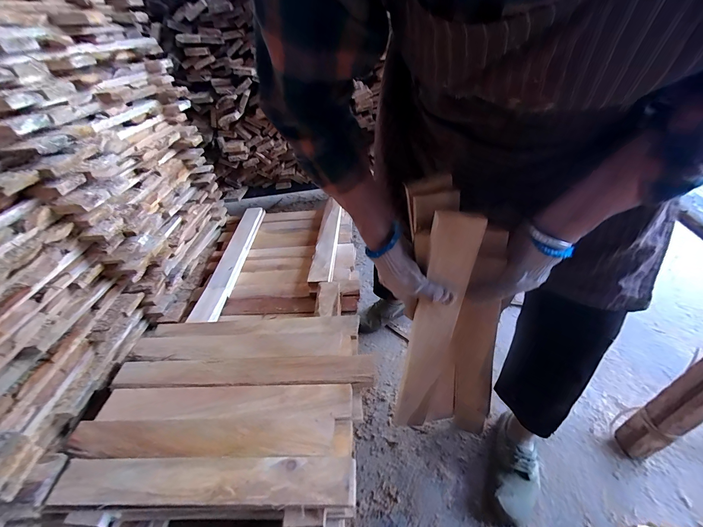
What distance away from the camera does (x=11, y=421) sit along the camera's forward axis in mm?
537

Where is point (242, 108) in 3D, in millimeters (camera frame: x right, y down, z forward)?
(-424, -604, 1177)

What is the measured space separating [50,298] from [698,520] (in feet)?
4.443

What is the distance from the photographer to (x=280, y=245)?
1.157 meters

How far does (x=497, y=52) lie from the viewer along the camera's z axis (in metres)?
0.201

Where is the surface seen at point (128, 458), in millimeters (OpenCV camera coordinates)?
(-388, 339, 524)

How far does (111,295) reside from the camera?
76.4cm

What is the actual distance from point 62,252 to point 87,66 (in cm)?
45.8

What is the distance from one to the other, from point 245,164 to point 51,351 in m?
0.977

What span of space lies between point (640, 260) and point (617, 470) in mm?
570

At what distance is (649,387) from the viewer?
784 millimetres

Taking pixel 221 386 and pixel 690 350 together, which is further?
pixel 690 350

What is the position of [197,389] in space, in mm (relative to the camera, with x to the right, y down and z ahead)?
(-314, 256, 612)

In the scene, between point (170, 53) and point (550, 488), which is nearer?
point (550, 488)

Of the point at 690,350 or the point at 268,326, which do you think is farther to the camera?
the point at 690,350

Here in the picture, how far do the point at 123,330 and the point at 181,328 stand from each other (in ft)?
0.477

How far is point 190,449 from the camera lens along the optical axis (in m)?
0.520

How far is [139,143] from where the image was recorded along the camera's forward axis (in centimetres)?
87.1

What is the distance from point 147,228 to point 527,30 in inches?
35.88

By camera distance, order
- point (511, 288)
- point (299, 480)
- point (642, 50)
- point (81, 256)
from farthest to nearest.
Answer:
point (81, 256), point (299, 480), point (511, 288), point (642, 50)

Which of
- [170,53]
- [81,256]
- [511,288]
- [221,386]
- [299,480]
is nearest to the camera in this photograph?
[511,288]

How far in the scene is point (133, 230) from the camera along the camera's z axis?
2.485 feet

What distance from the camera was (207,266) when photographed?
1089mm
